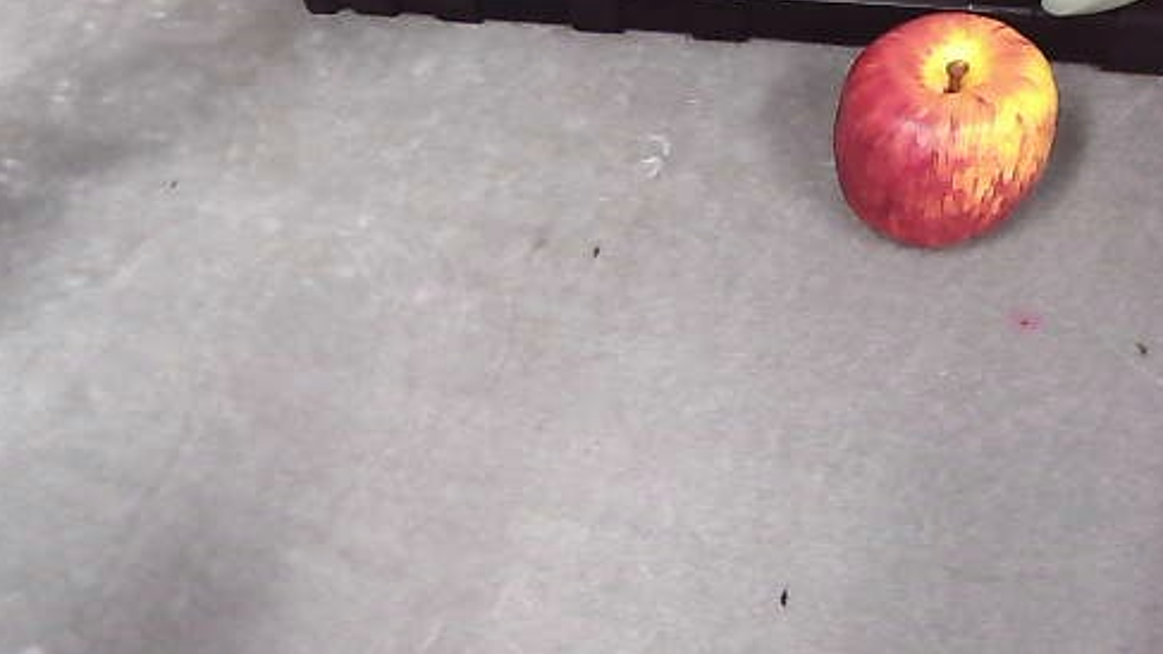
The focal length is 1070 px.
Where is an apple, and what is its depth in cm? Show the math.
Location: (949, 127)
Edge pixels: (946, 13), (946, 247)
Apparent size = 247 - 13 = 234 px
Physical size ≈ 7.7 cm
Distance from the camera = focal length × physical size / apparent size = 1070 × 7.7 / 234 = 35.2 cm
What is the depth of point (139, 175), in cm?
53.2
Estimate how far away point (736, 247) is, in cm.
42.3
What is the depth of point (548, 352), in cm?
42.6
